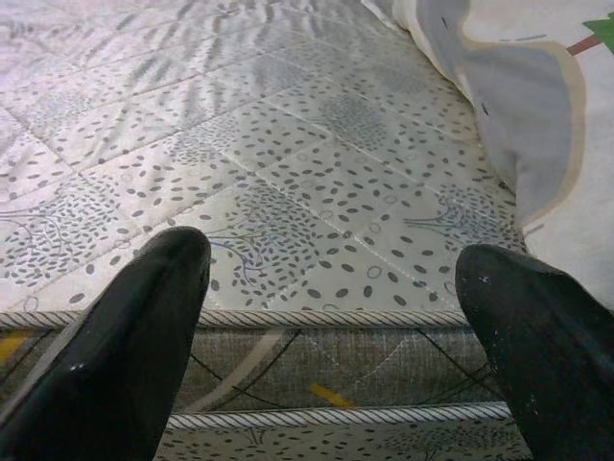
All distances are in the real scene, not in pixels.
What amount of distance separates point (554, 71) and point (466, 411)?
0.238 metres

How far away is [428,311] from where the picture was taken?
0.778 feet

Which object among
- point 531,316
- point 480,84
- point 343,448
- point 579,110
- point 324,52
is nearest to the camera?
point 531,316

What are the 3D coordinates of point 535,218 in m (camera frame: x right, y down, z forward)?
(0.151, -0.008, 0.259)

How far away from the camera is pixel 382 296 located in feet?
0.807

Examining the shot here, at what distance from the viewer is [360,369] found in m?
0.237

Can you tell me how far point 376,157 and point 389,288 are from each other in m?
0.151

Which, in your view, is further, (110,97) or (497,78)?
(110,97)

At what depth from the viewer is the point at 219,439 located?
0.282m

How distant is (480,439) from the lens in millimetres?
304

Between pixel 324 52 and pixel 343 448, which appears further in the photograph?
pixel 324 52

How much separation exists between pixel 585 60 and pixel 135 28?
1.948 feet

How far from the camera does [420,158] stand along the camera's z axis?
1.185 feet

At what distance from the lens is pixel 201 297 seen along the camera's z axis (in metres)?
0.099

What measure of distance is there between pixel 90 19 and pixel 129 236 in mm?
536

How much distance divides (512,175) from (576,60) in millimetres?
84

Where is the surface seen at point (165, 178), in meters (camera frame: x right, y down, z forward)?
(-0.118, -0.043, 0.322)

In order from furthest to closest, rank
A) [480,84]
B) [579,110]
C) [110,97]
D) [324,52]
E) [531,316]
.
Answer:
[324,52], [110,97], [480,84], [579,110], [531,316]

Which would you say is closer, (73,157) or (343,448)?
(343,448)

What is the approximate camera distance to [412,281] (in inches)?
10.05

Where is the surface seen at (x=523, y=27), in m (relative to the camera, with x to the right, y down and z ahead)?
(0.167, -0.158, 0.302)

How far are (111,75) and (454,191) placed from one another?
0.414 metres

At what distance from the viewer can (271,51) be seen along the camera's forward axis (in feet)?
1.762
